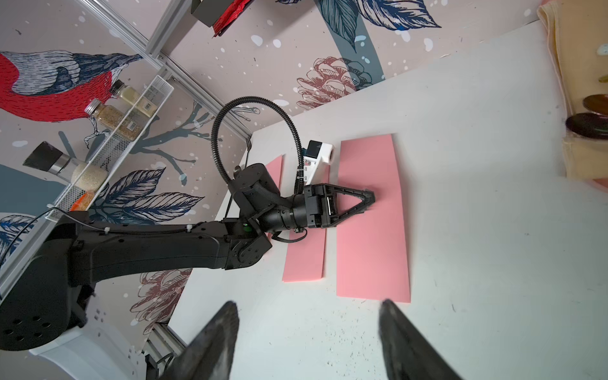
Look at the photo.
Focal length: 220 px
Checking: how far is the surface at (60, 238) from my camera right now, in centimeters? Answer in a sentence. The surface at (60, 238) sits 26.2 centimeters from the camera.
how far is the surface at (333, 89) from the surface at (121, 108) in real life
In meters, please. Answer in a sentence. The actual distance between the surface at (121, 108) and the surface at (333, 89) is close to 0.609 meters.
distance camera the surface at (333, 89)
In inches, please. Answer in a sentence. In camera coordinates, the surface at (333, 89) has a depth of 26.5 inches.
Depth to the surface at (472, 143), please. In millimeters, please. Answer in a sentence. Measured from the camera, the surface at (472, 143) is 351 millimeters away.
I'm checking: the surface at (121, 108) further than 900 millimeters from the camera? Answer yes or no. No
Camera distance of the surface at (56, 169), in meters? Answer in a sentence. Seen from the camera, the surface at (56, 169) lies at a depth of 0.511 meters.
